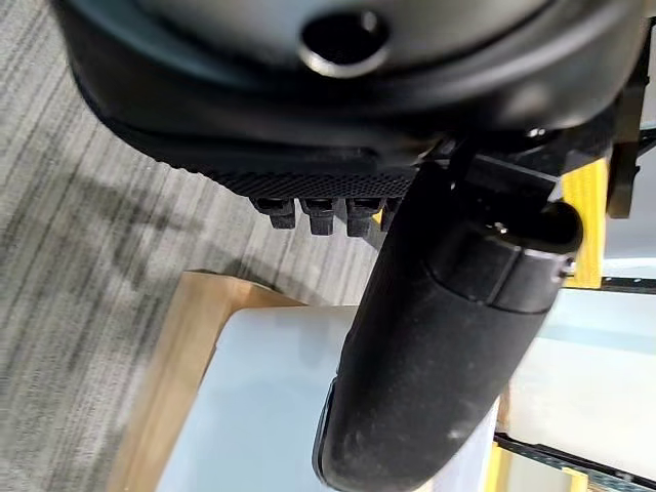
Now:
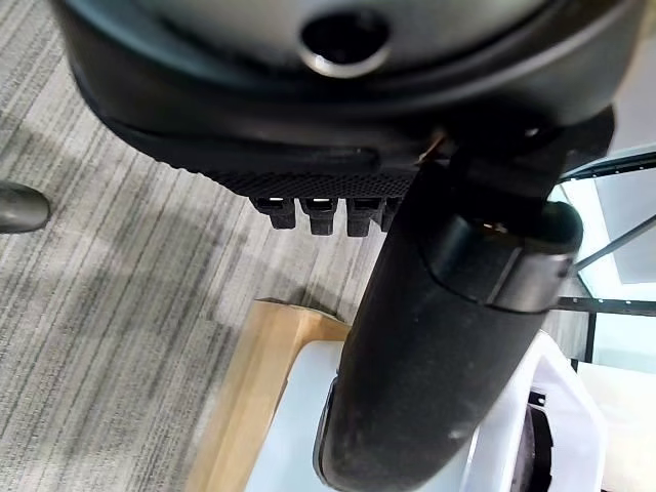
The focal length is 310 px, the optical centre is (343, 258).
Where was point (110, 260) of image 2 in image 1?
[15, 225]
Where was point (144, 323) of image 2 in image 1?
[59, 292]
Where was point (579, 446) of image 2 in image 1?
hidden
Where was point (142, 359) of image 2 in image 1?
[59, 330]
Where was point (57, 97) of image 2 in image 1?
out of view
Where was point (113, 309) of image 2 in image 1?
[22, 278]
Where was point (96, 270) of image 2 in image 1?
[1, 234]
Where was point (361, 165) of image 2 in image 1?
on the gripper
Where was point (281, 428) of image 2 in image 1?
[209, 389]
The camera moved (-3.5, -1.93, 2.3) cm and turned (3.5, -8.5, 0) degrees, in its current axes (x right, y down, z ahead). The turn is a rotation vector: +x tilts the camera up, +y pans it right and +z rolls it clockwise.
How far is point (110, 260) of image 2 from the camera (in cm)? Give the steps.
Same point in image 1: (15, 225)
Lens distortion: small
Corrected for the turn = (15, 225) rotated by (-3.5, 8.5, 0) degrees = (101, 247)
Shift in y = 247 - 260 = -13 px
Pixels from centre = 247 - 258 = -11 px
Depth = (focal length × move down - pixels from centre × move ahead) / shift = (310 × (-1.93) - (-11) × 2.3) / (-13) = (-598.3 - (-25.3)) / (-13) = -573 / (-13) = 44.1 cm
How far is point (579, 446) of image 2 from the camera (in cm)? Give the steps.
Same point in image 1: hidden, so can't triangulate
Depth by eye ≈ 47.6 cm
